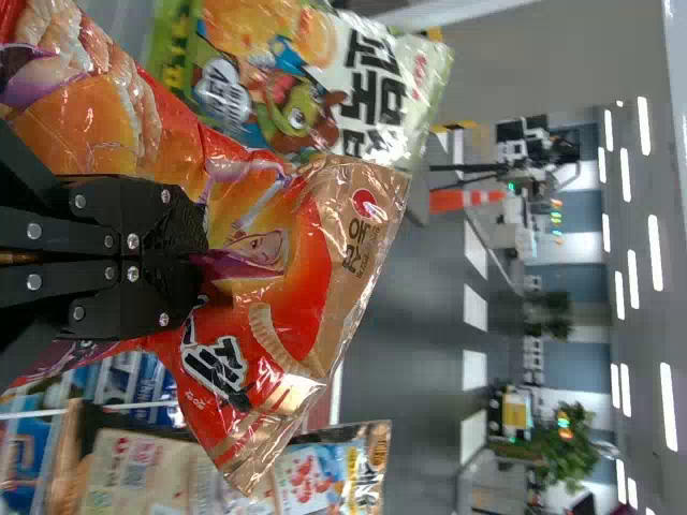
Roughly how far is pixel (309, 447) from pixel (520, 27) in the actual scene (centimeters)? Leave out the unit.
39.2
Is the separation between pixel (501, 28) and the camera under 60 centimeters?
Yes.
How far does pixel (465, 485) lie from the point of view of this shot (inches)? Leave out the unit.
195.6
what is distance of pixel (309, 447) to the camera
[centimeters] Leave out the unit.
27.6
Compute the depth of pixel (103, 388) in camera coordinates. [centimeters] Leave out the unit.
33.9
